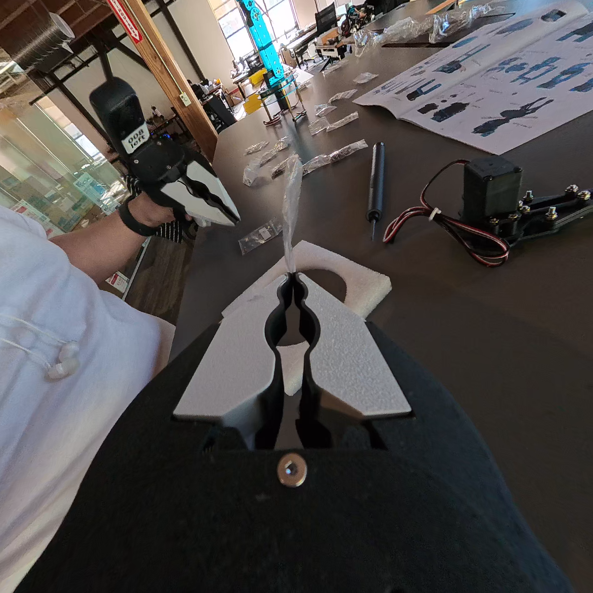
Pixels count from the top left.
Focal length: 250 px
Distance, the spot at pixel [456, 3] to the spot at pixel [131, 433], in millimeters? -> 3693mm.
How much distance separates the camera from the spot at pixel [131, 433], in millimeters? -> 60mm.
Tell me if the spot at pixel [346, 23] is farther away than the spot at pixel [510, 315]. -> Yes.
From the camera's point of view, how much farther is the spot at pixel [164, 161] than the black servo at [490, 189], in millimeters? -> 167mm.
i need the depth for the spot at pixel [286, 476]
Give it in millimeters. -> 52mm.
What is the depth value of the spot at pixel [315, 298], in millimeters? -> 110mm.
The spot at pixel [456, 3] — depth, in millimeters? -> 2206mm.
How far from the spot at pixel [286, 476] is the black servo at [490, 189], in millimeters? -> 199mm.
